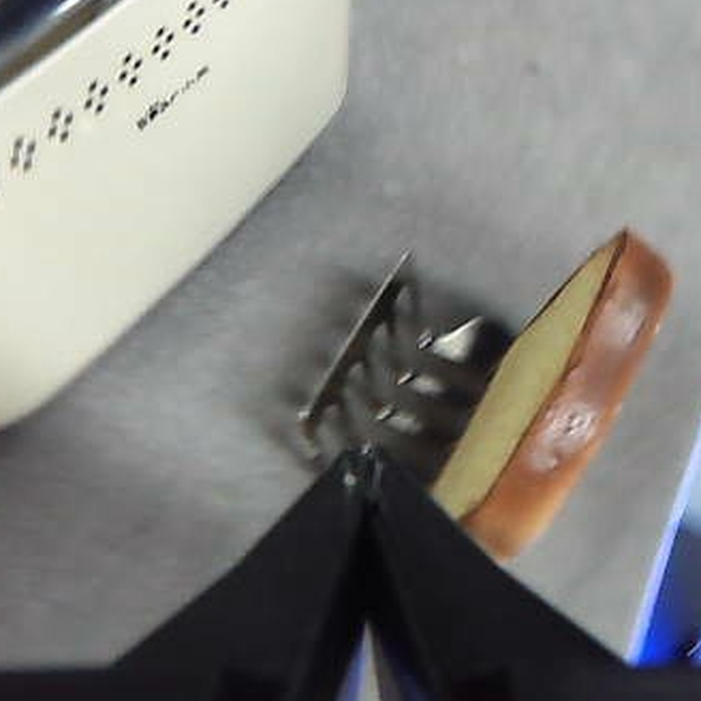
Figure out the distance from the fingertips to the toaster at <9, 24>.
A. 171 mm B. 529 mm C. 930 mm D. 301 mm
A
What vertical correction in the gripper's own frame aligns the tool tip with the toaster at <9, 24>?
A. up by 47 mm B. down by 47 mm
A
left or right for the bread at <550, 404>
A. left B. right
B
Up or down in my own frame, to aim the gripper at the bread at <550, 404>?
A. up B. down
B
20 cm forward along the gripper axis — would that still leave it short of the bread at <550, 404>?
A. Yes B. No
B
